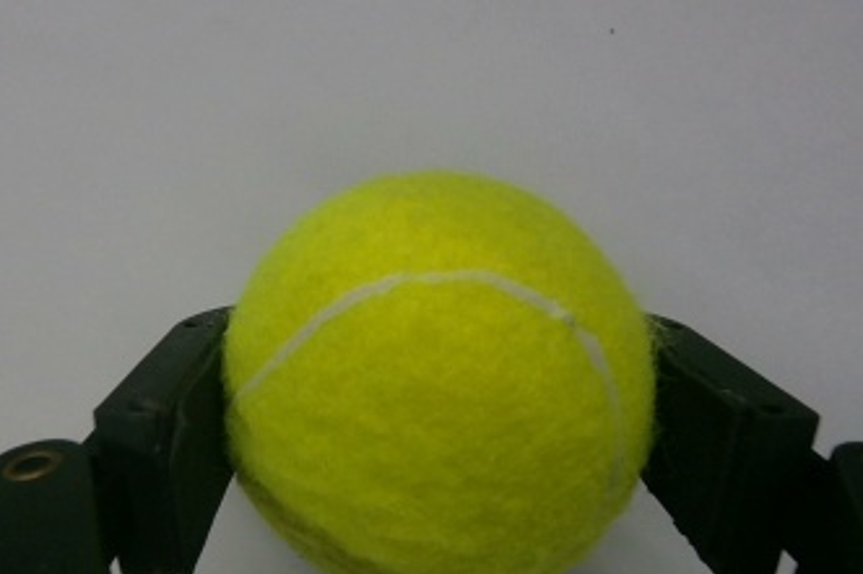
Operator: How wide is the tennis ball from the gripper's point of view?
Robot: 4.8cm
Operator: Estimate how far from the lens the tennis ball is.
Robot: 5.1cm
